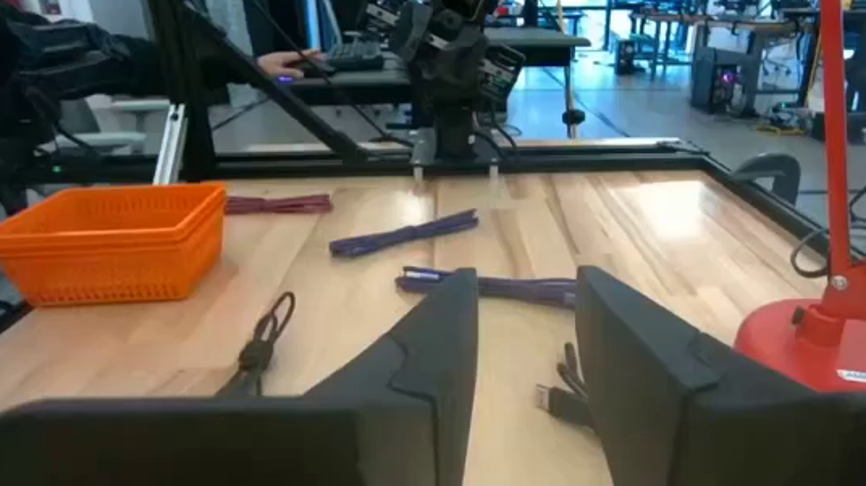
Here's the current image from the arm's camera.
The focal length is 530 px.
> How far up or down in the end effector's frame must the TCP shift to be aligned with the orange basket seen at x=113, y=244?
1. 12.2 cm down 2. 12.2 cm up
1
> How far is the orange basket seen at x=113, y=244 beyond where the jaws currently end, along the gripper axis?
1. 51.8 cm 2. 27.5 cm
2
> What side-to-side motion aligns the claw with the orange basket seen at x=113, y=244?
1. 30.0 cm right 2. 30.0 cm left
2
